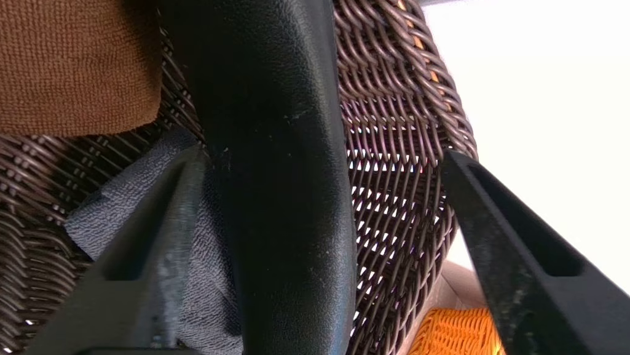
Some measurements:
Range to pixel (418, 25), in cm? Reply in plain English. Pixel (418, 25) sits 17.1 centimetres from the camera.
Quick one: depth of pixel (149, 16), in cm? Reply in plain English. The distance from the camera to pixel (149, 16) is 11.7 centimetres.
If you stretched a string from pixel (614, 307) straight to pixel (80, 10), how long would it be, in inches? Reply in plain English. Straight-line distance, pixel (614, 307) to pixel (80, 10): 5.5 inches.
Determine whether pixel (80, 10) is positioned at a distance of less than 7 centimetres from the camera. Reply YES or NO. NO
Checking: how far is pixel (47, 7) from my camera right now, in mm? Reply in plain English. Measured from the camera, pixel (47, 7) is 96 millimetres away.
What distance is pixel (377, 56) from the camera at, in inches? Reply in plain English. From the viewpoint of this photo, pixel (377, 56) is 7.4 inches away.
